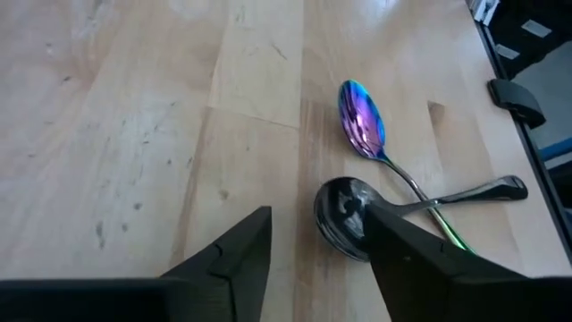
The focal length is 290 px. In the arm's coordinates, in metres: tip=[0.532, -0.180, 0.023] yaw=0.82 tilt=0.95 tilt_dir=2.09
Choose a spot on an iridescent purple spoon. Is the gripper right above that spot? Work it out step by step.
Iridescent purple spoon: at (362, 121)
Where the gripper would land: (296, 228)
Error right in the image ~ 0.030 m
Error up in the image ~ 0.056 m
Image right, in the arm's axes = (cos(yaw), sin(yaw)) = (cos(0.82), sin(0.82)) = (0.682, 0.731)
Image up, in the arm's axes = (-sin(yaw), cos(yaw)) = (-0.731, 0.682)
Move = error right * image right + error up * image up = 0.030 * (0.682, 0.731) + 0.056 * (-0.731, 0.682) = (-0.020, 0.060) m
New position = tip + move = (0.532, -0.180) + (-0.020, 0.060) = (0.512, -0.120) m
Length of the move = sqrt((-0.020)**2 + 0.060**2) = 0.063 m
Lined up (within 0.02 m)? 0.063 >= 0.02, so no
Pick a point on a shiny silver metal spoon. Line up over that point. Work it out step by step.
Shiny silver metal spoon: at (349, 217)
Where the gripper would land: (296, 228)
Error right in the image ~ 0.013 m
Error up in the image ~ 0.000 m
Image right, in the arm's axes = (cos(yaw), sin(yaw)) = (cos(0.82), sin(0.82)) = (0.682, 0.731)
Image up, in the arm's axes = (-sin(yaw), cos(yaw)) = (-0.731, 0.682)
Move = error right * image right + error up * image up = 0.013 * (0.682, 0.731) + 0.000 * (-0.731, 0.682) = (0.009, 0.010) m
New position = tip + move = (0.532, -0.180) + (0.009, 0.010) = (0.541, -0.170) m
Length of the move = sqrt(0.009**2 + 0.010**2) = 0.013 m
Lined up before the move (within 0.02 m)? 0.013 < 0.02, so yes
